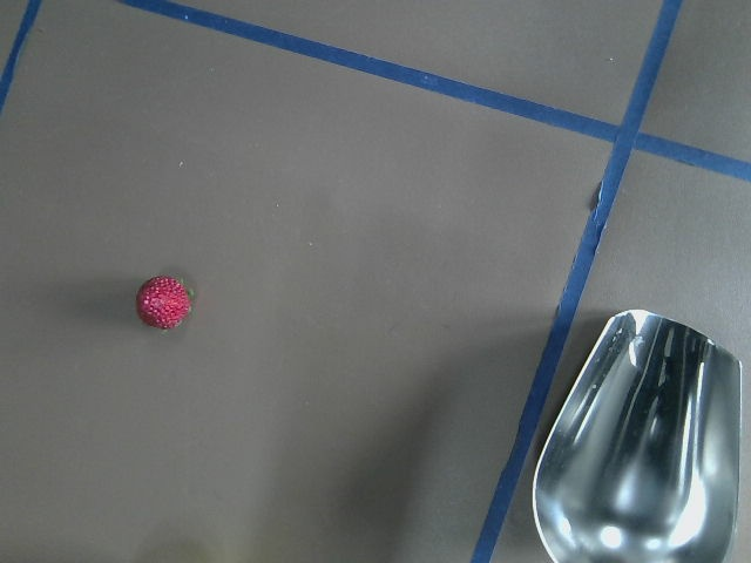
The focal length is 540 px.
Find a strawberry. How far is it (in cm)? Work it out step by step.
Position in the image: (162, 299)
Edge pixels: (163, 276), (163, 329)
Apparent span = 329 − 276 = 53 px
Real span ≈ 3.2 cm
Depth = focal length × real span ÷ apparent span = 540 × 3.2 ÷ 53 = 32.6 cm
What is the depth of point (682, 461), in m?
0.280
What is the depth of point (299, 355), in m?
0.333
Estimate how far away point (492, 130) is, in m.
0.323
